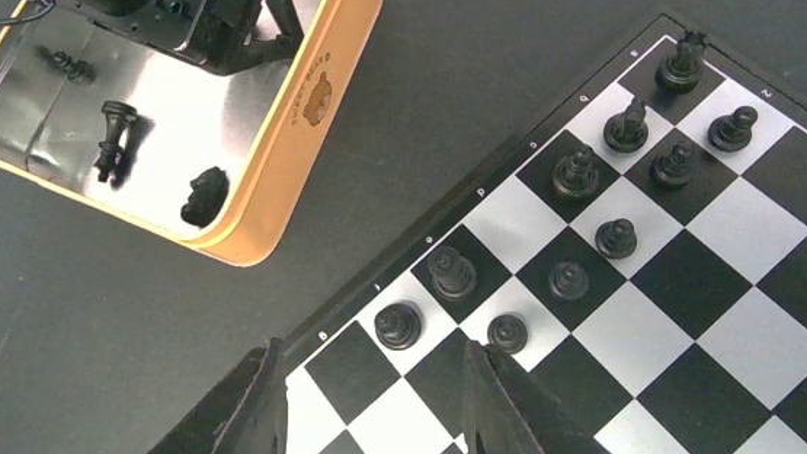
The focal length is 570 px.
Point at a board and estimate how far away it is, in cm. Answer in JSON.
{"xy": [688, 361], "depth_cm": 21.1}
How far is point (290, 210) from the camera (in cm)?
29.1
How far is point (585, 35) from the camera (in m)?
0.283
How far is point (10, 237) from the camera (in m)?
0.334
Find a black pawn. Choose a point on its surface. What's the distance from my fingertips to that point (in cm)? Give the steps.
Where the fingertips would meet: at (374, 376), depth ≈ 9.6 cm
Black pawn: at (730, 131), depth ≈ 22.7 cm
Ahead = object depth − fingertip depth = 22.7 − 9.6 = 13.1 cm
Right of the fingertips ≈ 14.7 cm
Down from the fingertips ≈ -5.2 cm
Straight-line distance = √(ahead² + right² + down²) = √(13.1² + 14.7² + (-5.2)²) = 20.4 cm
